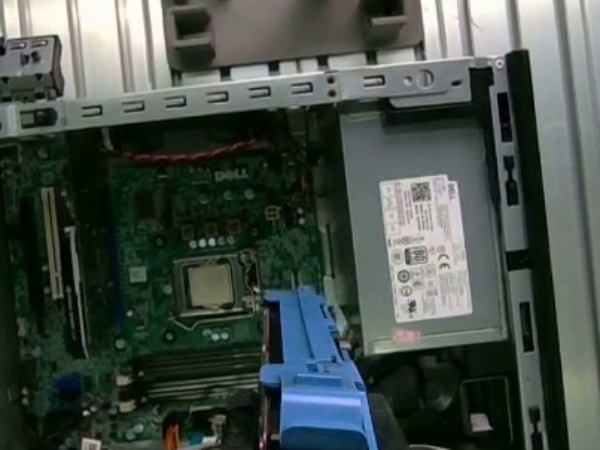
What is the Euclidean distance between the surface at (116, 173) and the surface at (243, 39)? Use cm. Roughly 14.6 centimeters in a straight line.
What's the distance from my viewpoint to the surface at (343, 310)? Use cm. 43.2 centimeters.
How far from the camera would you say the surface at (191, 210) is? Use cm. It's about 45.6 centimeters away.
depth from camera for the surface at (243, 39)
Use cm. That's 46.0 centimeters.
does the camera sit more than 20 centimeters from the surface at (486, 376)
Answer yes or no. Yes
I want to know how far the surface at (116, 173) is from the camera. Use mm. About 452 millimeters.
